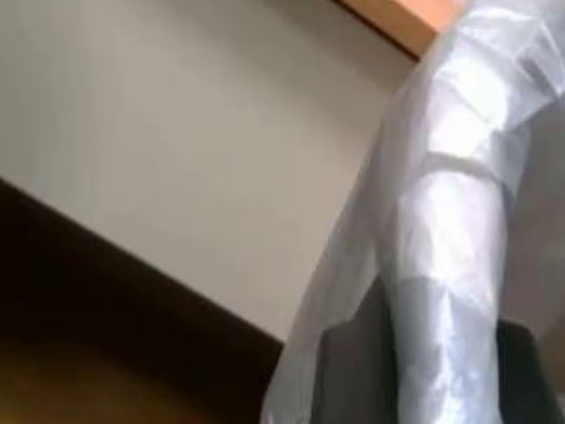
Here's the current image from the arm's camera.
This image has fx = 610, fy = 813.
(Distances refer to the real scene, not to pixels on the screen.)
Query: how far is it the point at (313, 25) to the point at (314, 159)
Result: 5.1 centimetres
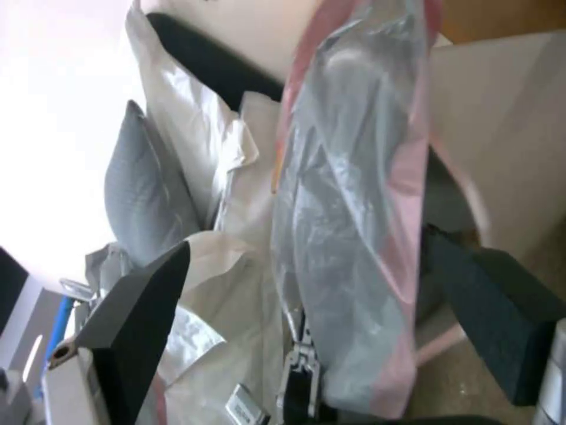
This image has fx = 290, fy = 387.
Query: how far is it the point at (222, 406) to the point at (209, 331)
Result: 11.2 centimetres
